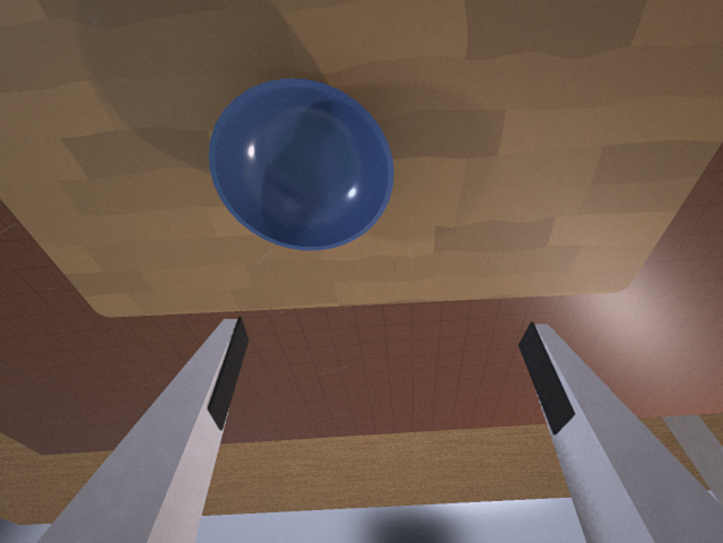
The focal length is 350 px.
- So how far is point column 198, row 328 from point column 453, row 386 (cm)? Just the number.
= 27.5
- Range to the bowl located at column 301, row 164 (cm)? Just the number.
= 20.9
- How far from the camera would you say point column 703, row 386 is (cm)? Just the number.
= 40.2
